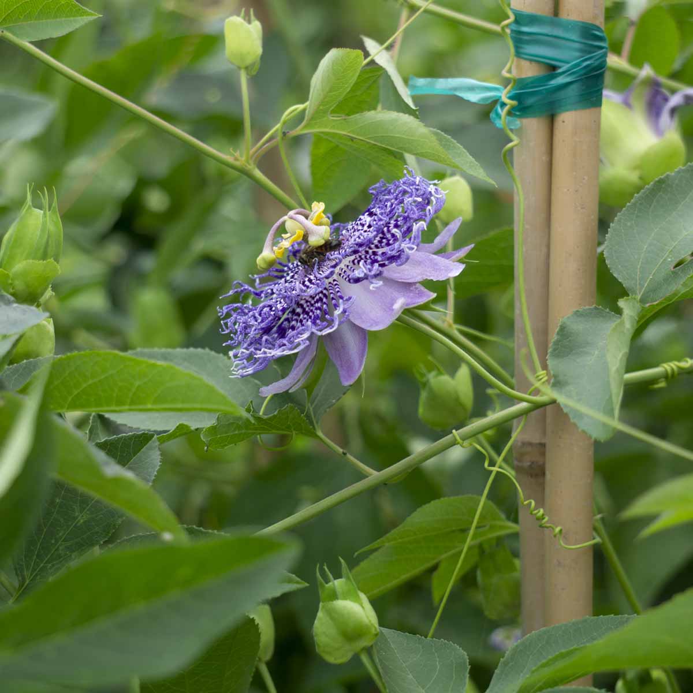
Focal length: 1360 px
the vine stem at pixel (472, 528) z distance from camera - 451 millimeters
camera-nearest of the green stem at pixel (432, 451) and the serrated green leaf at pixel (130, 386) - the serrated green leaf
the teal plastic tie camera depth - 438 millimeters
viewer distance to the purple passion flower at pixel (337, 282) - 433 millimeters
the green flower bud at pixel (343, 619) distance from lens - 417 millimeters
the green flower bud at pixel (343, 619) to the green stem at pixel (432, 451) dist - 58 millimeters
